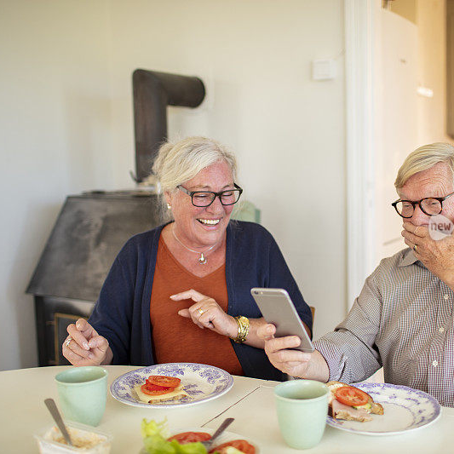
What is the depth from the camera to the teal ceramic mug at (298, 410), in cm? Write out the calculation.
Edge pixels: (302, 379), (302, 449)
True span parallel to the image plane ≈ 11.8 cm
Span in the image = 449 − 379 = 70 px
Focal length ≈ 590 px
Distance = focal length × true span ÷ span in the image = 590 × 11.8 ÷ 70 = 99.5 cm
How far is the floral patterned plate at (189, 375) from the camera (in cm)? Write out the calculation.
Edge pixels: (110, 385), (233, 385)
True span parallel to the image plane ≈ 28.2 cm
Span in the image = 233 − 110 = 123 px
Distance = focal length × true span ÷ span in the image = 590 × 28.2 ÷ 123 = 135.3 cm
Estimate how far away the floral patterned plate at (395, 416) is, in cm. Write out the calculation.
Edge pixels: (328, 415), (435, 420)
True span parallel to the image plane ≈ 21.1 cm
Span in the image = √((435 − 328)² + (420 − 415)²) = 107 px
Distance = focal length × true span ÷ span in the image = 590 × 21.1 ÷ 107 = 116.3 cm
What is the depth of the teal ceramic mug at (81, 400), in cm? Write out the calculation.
Edge pixels: (83, 366), (83, 425)
True span parallel to the image plane ≈ 10.9 cm
Span in the image = 425 − 366 = 59 px
Distance = focal length × true span ÷ span in the image = 590 × 10.9 ÷ 59 = 109.0 cm
